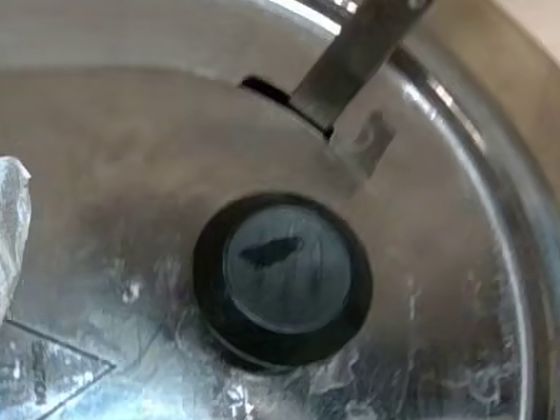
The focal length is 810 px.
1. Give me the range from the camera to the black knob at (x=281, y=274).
19.0 cm
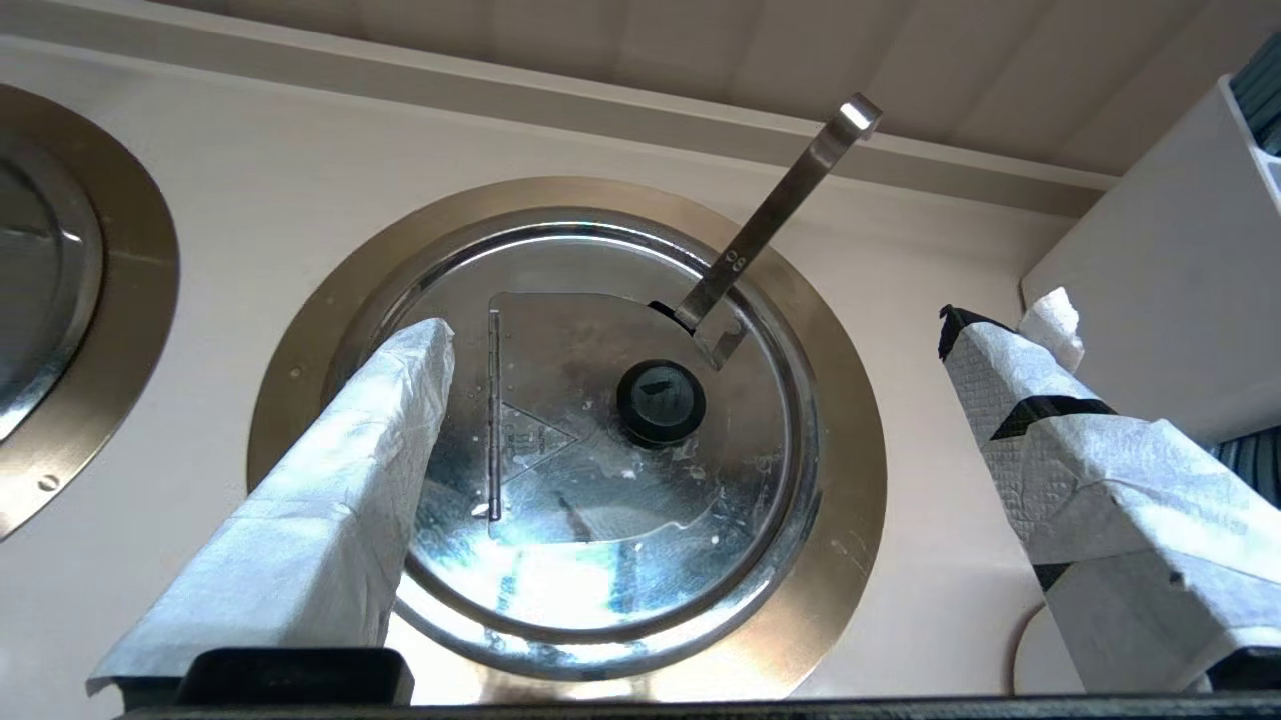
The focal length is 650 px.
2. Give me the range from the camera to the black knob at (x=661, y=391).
31.6 cm
